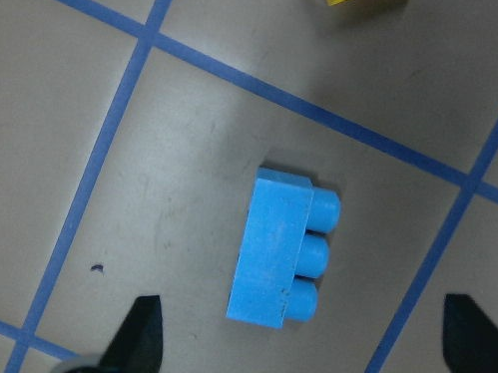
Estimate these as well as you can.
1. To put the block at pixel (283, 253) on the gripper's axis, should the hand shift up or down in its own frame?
Down.
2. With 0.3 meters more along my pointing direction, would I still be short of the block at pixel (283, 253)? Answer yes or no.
No.
